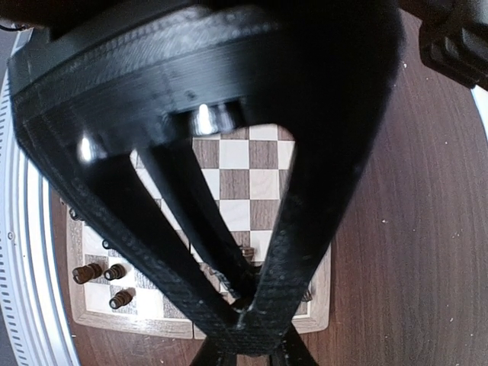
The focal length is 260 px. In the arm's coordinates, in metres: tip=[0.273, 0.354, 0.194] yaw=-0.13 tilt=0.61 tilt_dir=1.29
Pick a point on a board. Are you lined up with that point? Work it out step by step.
Board: at (245, 163)
Where the gripper would land if it went straight down: (234, 264)
Error right in the image ≈ 0.011 m
Error up in the image ≈ 0.103 m
Image right, in the arm's axes = (cos(yaw), sin(yaw)) = (cos(-0.13), sin(-0.13)) = (0.992, -0.130)
Image up, in the arm's axes = (-sin(yaw), cos(yaw)) = (0.130, 0.992)
Move = error right × image right + error up × image up = 0.011 × (0.992, -0.130) + 0.103 × (0.130, 0.992) = (0.024, 0.101) m
Target = tip + move = (0.273, 0.354) + (0.024, 0.101) = (0.297, 0.455) m
Distance to move = √(0.024² + 0.101²) = 0.104 m
Lined up (within 0.02 m)? 0.104 ≥ 0.02, so no
